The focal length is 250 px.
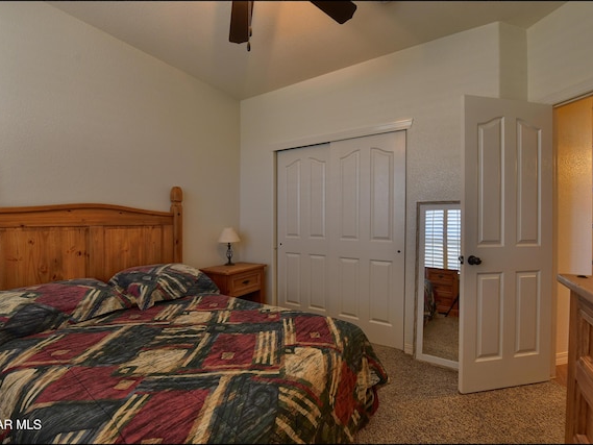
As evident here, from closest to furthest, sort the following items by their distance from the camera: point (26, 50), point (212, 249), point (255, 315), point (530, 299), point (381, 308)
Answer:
point (26, 50) → point (530, 299) → point (255, 315) → point (381, 308) → point (212, 249)

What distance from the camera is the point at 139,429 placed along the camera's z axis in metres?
0.66

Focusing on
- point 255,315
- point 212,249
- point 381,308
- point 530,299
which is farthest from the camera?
point 212,249

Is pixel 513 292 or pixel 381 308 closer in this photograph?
pixel 513 292

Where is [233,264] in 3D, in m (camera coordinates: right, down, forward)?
(-0.70, 0.47, 2.87)

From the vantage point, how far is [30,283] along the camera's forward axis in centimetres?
140

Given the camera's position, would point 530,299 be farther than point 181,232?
No

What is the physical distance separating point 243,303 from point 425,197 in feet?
5.26

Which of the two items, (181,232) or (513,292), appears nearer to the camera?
(513,292)

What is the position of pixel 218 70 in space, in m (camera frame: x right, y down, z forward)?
(-0.56, -1.10, 1.85)

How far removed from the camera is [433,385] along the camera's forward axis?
1.50 m

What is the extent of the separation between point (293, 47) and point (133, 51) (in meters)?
0.95

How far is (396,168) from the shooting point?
216cm

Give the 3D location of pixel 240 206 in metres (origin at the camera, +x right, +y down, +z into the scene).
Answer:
(-0.67, -0.19, 3.07)

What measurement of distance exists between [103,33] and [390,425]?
1.90 m

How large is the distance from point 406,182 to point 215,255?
6.73ft

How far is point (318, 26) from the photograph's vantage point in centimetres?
106

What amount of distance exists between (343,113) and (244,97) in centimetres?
116

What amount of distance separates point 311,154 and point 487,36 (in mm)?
1897

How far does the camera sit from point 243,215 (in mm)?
3051

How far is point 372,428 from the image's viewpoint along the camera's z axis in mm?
929

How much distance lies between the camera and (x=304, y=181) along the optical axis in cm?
271

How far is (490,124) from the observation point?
1276 mm
